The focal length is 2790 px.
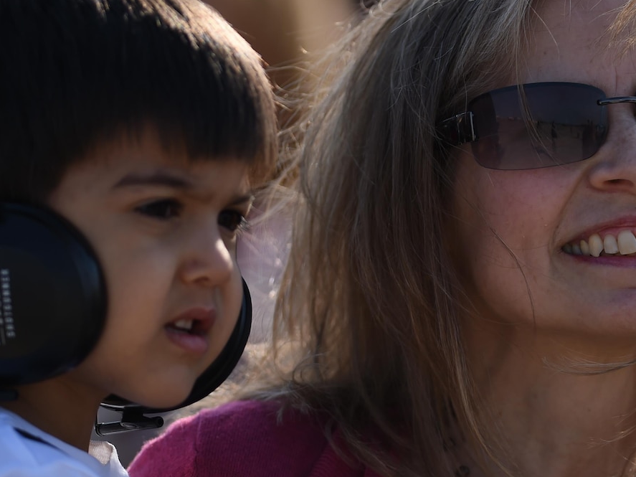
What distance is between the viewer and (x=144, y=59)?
3386 millimetres

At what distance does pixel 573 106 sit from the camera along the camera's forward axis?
166 inches

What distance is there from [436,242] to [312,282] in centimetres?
52

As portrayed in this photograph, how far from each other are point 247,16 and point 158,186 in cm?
347

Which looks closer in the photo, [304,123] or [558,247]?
[558,247]

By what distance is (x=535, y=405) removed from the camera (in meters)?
4.63

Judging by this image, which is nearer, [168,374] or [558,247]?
[168,374]

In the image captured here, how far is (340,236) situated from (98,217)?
1.52 meters

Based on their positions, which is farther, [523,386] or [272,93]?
[523,386]

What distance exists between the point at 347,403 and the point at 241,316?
2.93 feet

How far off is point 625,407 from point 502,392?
208 mm

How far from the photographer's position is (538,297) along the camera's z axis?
4279 millimetres

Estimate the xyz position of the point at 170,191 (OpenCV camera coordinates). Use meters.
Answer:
(-0.18, -0.06, 3.38)

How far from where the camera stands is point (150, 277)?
334 cm

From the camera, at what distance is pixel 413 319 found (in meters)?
4.52

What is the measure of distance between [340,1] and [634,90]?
12.8 ft

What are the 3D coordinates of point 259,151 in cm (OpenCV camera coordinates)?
(-8, -11, 360)

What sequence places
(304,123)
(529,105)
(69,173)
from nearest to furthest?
(69,173) → (529,105) → (304,123)

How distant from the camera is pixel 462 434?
4.59 metres

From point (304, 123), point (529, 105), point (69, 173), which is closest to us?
point (69, 173)

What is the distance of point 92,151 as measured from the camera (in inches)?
130

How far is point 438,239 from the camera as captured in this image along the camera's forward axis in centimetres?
446

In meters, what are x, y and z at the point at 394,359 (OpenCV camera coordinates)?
(0.13, 0.20, 4.73)
